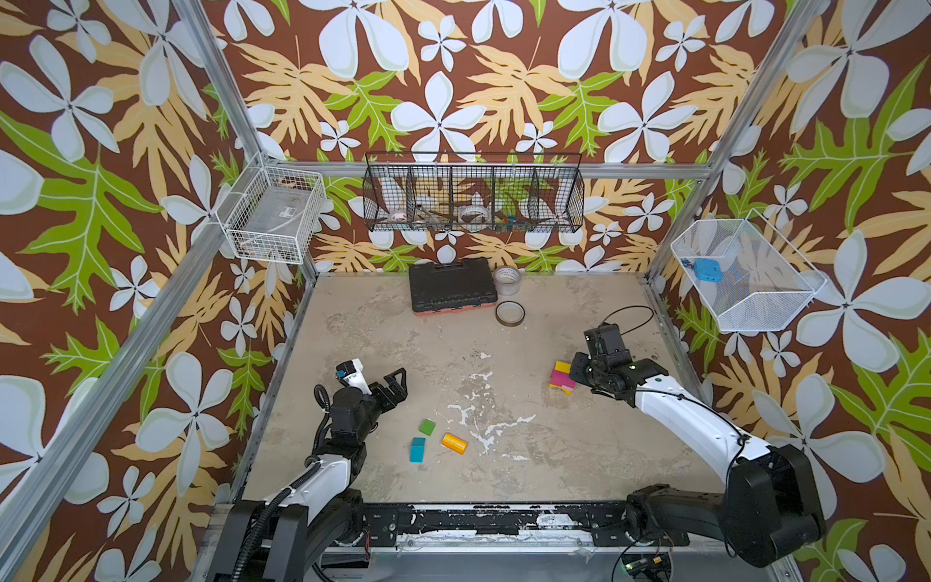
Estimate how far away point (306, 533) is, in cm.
44.7
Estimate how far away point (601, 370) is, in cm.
69.3
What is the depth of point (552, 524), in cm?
76.9
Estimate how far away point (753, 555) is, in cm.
42.4
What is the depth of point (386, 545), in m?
0.734
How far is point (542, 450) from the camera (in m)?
0.864
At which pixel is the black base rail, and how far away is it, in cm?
(608, 525), 75.4 cm
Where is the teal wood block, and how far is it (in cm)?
(417, 444), 86.6 cm
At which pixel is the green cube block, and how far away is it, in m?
(427, 427), 0.895 m
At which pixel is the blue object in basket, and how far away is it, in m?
(710, 270), 0.872 m
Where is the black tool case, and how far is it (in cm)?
(434, 288), 113.7 cm
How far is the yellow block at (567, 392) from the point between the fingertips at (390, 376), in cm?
46.1
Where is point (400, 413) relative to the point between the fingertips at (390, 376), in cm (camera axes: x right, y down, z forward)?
1.7, 10.7, 4.5
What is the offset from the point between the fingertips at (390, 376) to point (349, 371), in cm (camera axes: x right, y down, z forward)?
-6.5, -3.0, -11.1
